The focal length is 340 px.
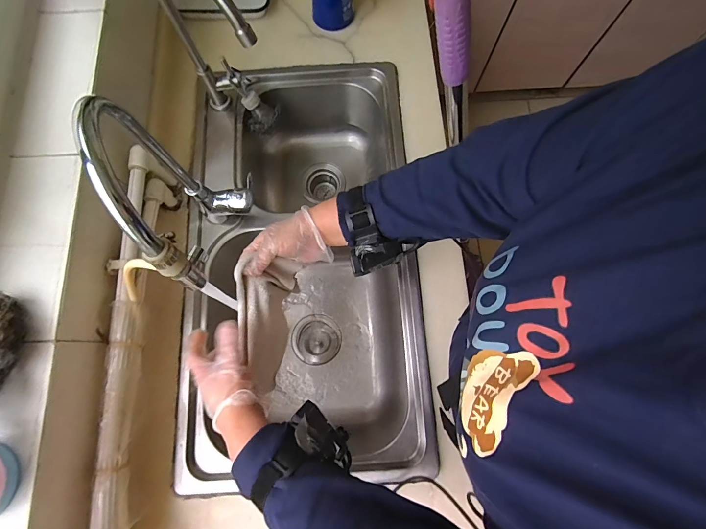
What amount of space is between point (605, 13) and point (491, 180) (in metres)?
1.238

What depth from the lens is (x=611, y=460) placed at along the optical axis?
0.193 m

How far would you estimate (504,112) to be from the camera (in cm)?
161.2

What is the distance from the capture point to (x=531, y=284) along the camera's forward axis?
0.276 metres

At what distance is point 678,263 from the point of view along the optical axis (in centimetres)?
19.3

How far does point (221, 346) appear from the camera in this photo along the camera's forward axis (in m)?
0.417

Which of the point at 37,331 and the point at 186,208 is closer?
the point at 37,331

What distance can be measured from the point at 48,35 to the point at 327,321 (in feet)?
2.247

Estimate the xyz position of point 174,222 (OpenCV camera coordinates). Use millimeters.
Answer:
(-327, -78, 626)

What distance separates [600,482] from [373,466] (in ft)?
1.285

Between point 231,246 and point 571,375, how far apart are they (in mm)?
554

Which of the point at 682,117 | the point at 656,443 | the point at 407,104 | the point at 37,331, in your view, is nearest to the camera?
the point at 656,443

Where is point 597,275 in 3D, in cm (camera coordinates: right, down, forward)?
(16.5, 0.7, 23.0)

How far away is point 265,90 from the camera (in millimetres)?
713

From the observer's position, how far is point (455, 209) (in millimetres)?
391

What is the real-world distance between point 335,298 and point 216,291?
0.386m

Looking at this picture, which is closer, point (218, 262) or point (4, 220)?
point (4, 220)

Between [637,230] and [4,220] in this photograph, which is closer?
[637,230]

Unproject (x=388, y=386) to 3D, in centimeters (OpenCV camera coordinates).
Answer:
(6.9, 24.2, 67.4)

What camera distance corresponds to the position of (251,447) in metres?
0.345

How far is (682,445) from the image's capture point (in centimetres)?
16.9

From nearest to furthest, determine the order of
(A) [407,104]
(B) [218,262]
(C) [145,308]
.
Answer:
1. (C) [145,308]
2. (B) [218,262]
3. (A) [407,104]

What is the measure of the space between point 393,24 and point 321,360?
0.762m
